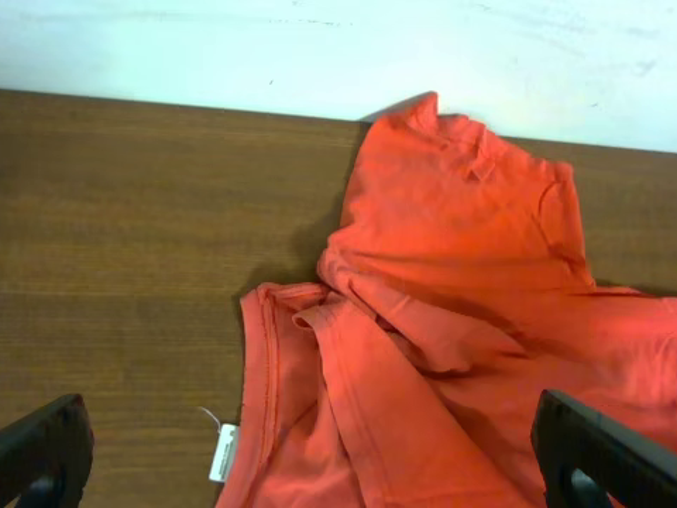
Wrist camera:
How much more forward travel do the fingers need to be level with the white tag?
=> 4.8 in
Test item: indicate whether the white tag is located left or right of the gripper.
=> Left
